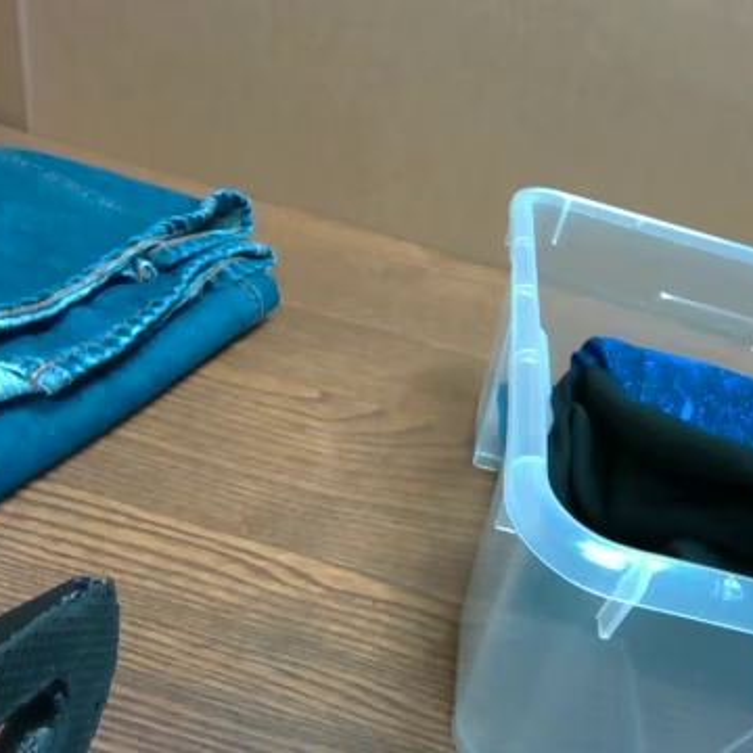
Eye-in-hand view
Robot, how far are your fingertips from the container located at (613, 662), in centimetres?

10.4

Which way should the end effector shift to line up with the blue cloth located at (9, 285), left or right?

left

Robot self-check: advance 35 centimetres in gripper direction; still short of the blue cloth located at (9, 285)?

No.

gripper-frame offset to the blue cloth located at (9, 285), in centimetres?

21.8 to the left / 3.5 down / 25.4 forward

